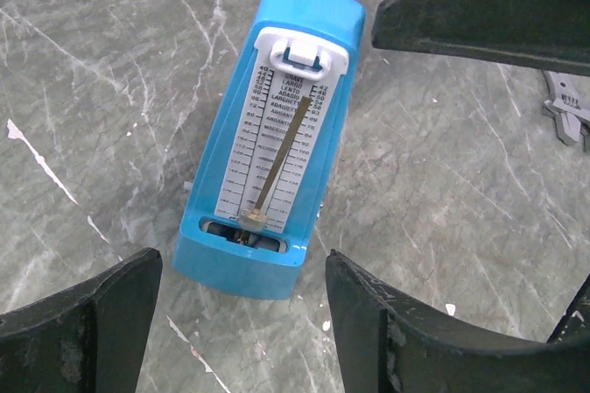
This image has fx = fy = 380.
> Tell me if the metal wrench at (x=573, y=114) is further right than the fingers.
yes
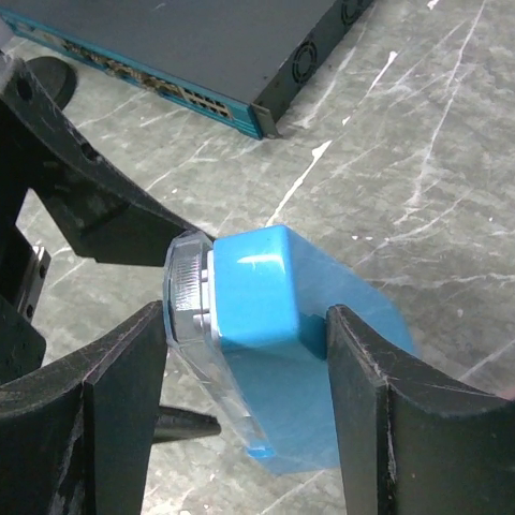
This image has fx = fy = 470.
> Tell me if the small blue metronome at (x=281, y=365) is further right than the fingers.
yes
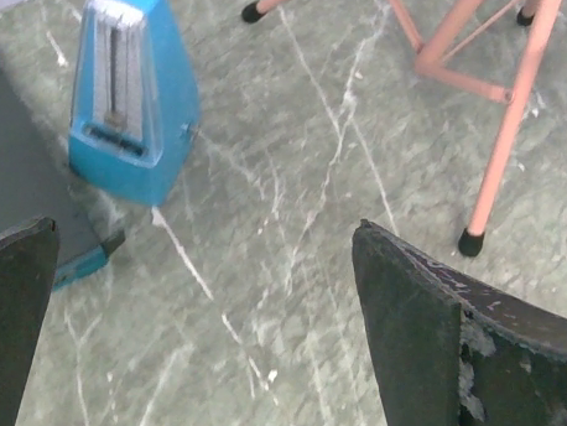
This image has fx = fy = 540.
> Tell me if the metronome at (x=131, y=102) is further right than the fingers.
no
